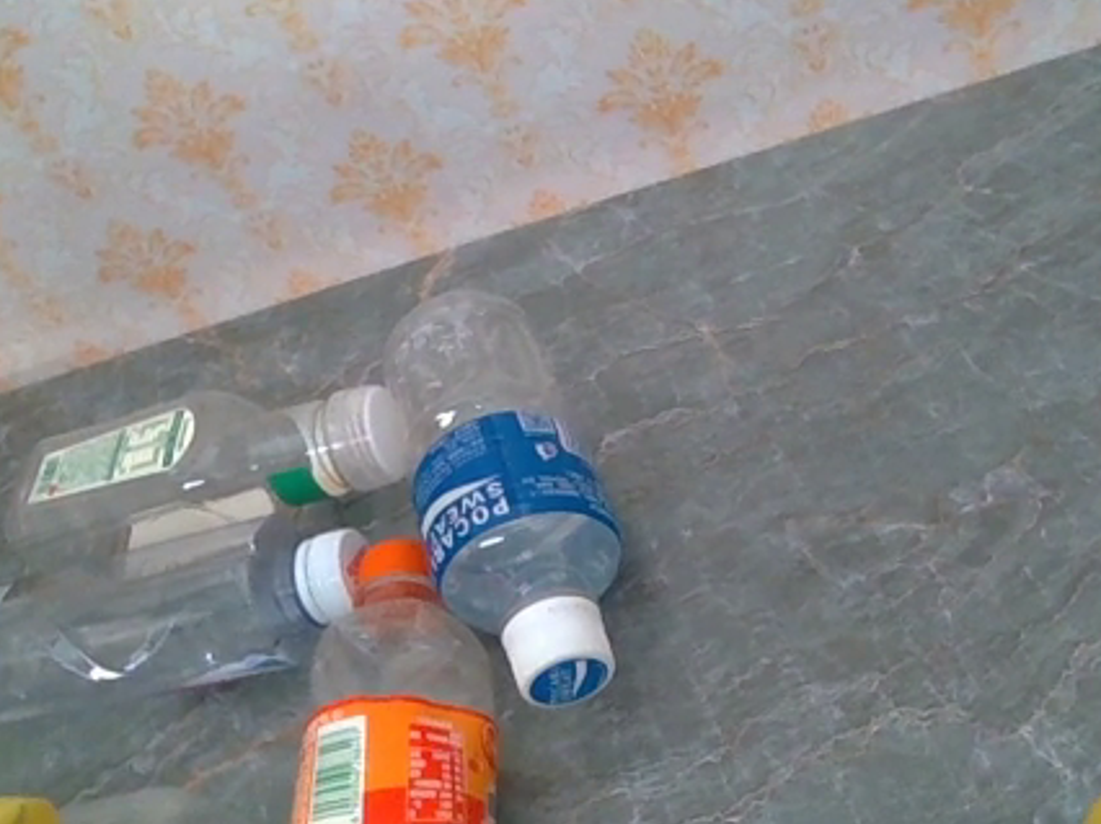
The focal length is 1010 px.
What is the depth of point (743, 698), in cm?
31.3
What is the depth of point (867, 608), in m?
0.317
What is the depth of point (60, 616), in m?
0.367
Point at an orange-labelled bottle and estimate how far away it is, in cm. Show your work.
Pixel: (396, 809)
Edges: (299, 785), (495, 797)
Span in pixels = √((495 - 299)² + (797 - 785)²) = 196 px
True span ≈ 5.5 cm
Depth = focal length · true span / span in pixels = 1010 · 5.5 / 196 = 28.3 cm
